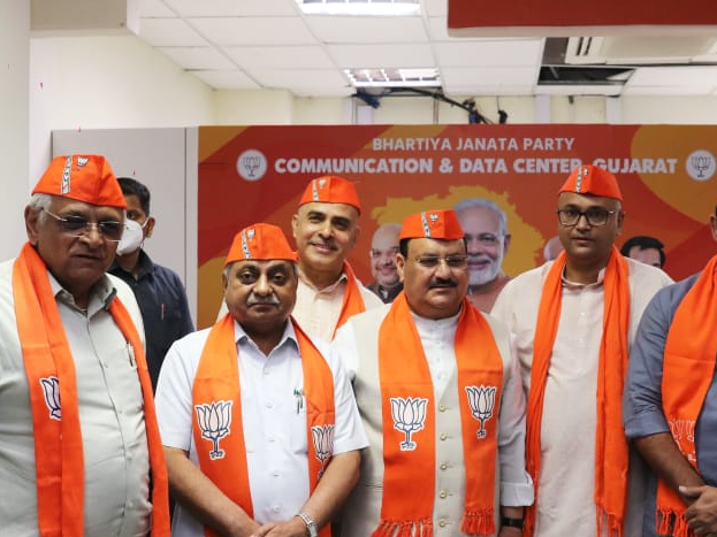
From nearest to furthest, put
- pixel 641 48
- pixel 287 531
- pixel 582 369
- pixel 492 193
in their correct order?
pixel 287 531
pixel 582 369
pixel 492 193
pixel 641 48

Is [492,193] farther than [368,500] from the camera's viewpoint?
Yes

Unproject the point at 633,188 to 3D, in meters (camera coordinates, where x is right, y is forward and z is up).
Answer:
(1.23, 3.99, 0.36)

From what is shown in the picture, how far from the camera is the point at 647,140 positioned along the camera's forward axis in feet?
13.0

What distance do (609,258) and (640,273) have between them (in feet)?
0.43

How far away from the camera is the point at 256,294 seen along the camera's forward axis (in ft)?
7.63

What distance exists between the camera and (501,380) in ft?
8.10

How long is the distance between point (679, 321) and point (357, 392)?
892 millimetres

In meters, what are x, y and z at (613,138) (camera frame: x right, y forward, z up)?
(1.14, 4.01, 0.58)

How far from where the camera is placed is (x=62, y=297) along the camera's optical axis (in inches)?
80.1

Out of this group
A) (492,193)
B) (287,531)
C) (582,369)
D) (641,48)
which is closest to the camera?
(287,531)

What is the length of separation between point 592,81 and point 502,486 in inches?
247

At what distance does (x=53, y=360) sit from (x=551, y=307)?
4.64 feet

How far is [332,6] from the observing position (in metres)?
6.02

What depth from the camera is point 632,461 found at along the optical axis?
251cm

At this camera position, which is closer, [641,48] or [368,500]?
[368,500]

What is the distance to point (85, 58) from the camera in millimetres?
5904

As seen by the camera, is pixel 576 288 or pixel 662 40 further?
pixel 662 40

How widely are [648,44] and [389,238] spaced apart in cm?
241

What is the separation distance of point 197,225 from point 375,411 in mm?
2164

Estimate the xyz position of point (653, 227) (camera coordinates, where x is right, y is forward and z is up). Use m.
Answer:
(1.32, 4.01, 0.19)

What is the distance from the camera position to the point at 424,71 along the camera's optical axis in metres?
7.78

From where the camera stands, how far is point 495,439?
2473 mm
